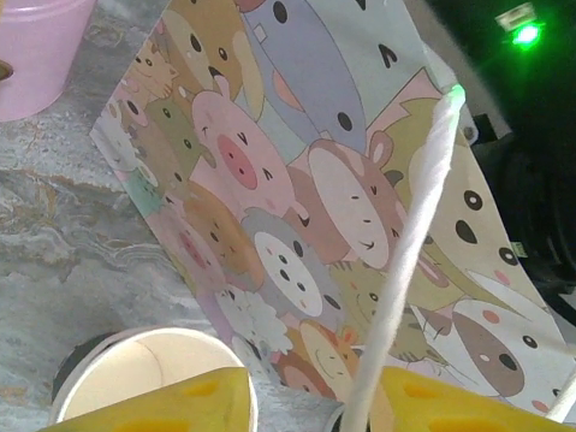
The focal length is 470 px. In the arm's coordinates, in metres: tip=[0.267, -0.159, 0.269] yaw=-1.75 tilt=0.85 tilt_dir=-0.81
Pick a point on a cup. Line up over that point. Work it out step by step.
Cup: pixel (141, 365)
Going straight down, the gripper lands at: (90, 337)
Gap right in the image ≈ 0.029 m
Gap up in the image ≈ -0.017 m
Image right, in the arm's axes = (cos(yaw), sin(yaw)) = (cos(-1.75), sin(-1.75)) = (-0.178, -0.984)
Image up, in the arm's axes = (-sin(yaw), cos(yaw)) = (0.984, -0.178)
Move = gap right × image right + gap up × image up = 0.029 × (-0.178, -0.984) + (-0.017) × (0.984, -0.178) = (-0.022, -0.026) m
Target = tip + move = (0.267, -0.159) + (-0.022, -0.026) = (0.245, -0.185) m
Length of the move = √((-0.022)² + (-0.026)²) = 0.034 m
Lined up already (within 0.02 m)? 0.034 ≥ 0.02, so no
